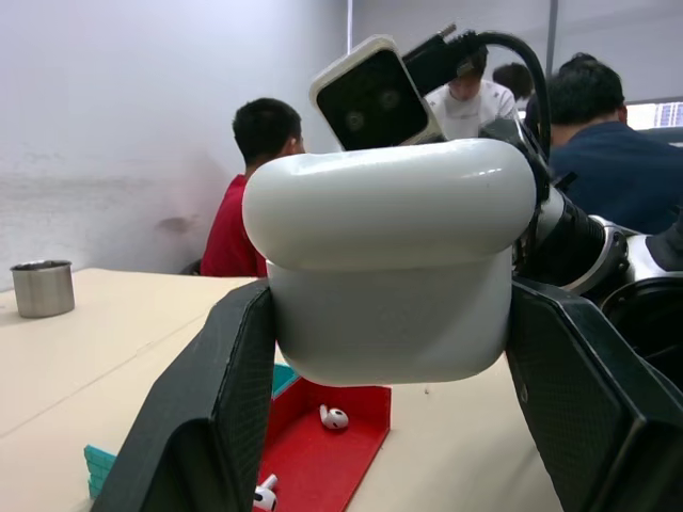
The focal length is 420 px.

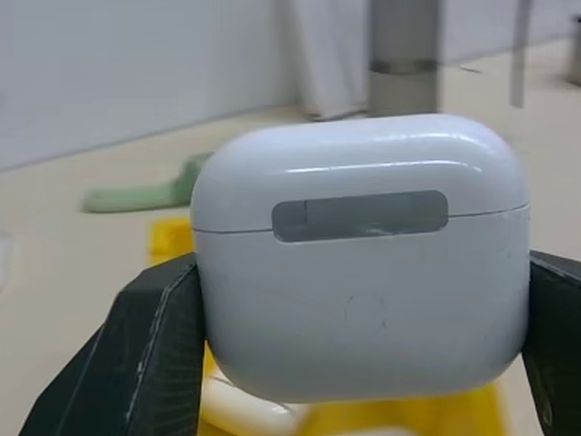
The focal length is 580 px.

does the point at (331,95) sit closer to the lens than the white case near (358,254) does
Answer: No.
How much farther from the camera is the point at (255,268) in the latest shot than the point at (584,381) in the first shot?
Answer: 0.9 inches.
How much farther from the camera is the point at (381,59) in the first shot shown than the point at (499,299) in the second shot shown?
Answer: 4.0 inches.
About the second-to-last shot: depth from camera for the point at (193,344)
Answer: 2.8 inches.
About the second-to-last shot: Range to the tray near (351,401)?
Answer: 13.8 inches.
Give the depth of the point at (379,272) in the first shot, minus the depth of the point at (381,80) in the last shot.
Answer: -21.2 inches.
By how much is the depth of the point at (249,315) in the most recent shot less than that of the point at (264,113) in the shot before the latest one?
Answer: 38.0 inches.
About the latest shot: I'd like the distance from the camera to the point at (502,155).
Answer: 3.3 inches.
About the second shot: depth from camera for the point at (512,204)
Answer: 3.4 inches.
